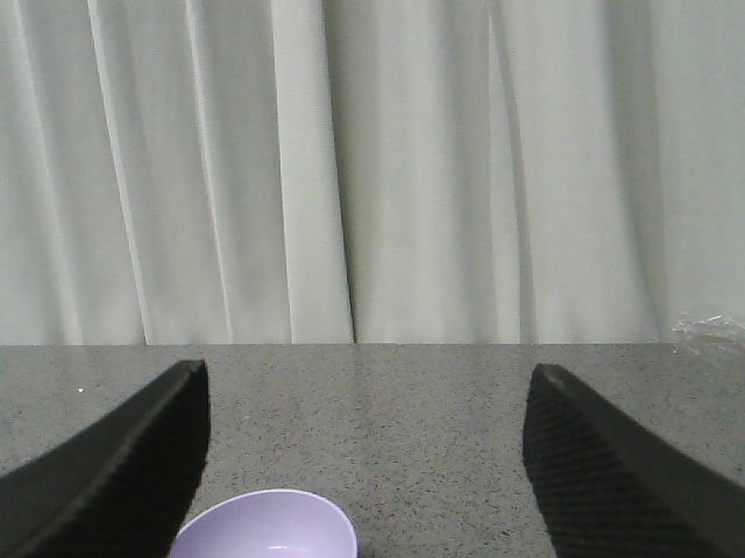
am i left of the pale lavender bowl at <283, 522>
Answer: Nope.
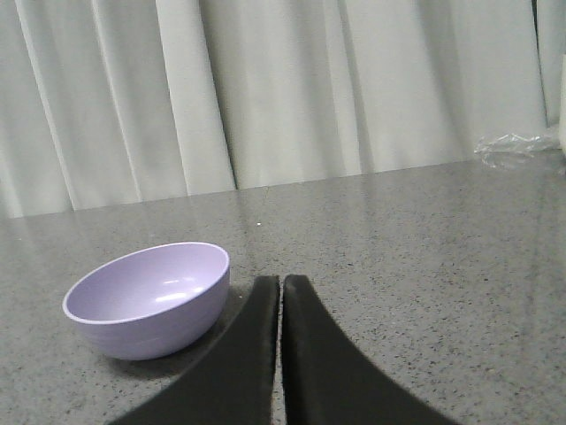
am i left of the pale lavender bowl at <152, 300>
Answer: Nope.
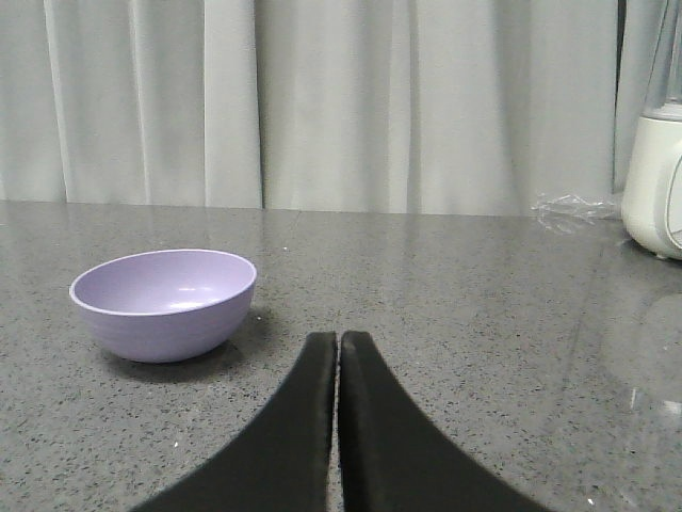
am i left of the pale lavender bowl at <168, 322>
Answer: Nope.
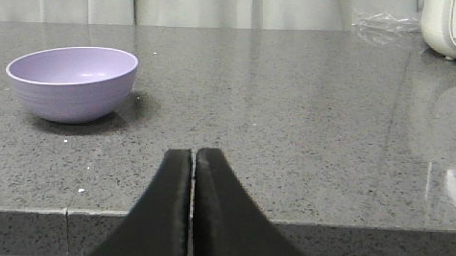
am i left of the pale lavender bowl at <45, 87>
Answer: Nope.
